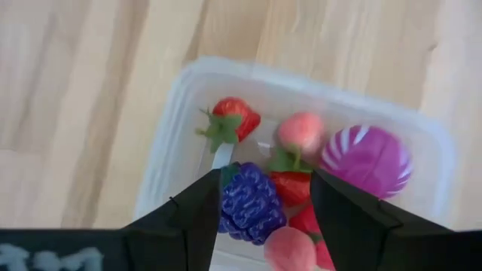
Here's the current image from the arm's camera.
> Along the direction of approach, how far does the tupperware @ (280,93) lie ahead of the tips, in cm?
6.5
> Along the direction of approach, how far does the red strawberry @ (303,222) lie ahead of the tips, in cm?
2.9
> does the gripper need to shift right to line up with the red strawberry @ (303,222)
yes
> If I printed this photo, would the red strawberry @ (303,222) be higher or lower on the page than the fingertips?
lower
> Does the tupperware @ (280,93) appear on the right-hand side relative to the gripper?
yes
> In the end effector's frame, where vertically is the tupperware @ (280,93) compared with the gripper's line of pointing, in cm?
up 2.6
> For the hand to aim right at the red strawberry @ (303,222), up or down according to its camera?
down
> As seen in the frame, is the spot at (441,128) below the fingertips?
no
